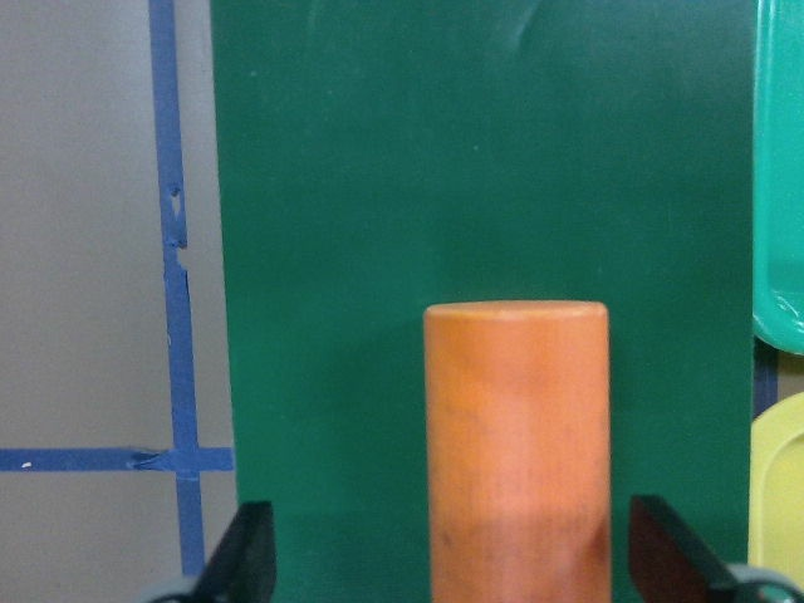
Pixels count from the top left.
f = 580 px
Is the orange cylinder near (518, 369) left or right of the gripper, and by how much, in m?
right by 0.014
what is distance of the orange cylinder to the camera
Report lengths in m.
0.133
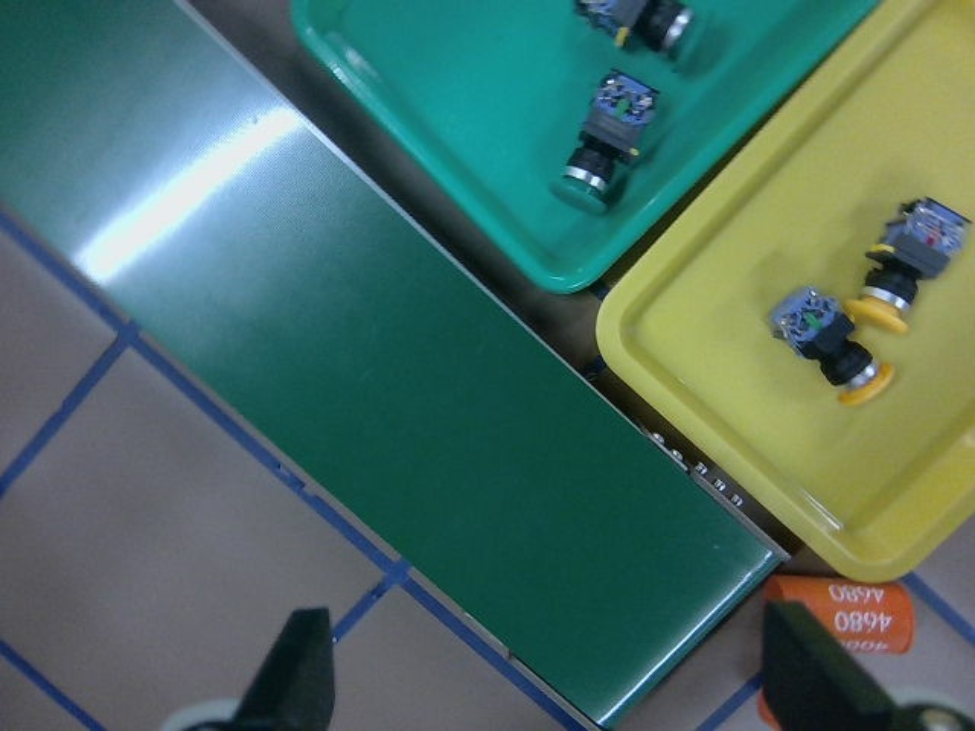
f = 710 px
Is the orange cylinder near (869, 617) left or right of the gripper, and by how much, in m?
right by 0.217
what is distance of the orange cylinder near (869, 617) to the camera
Report lengths in m.
0.429
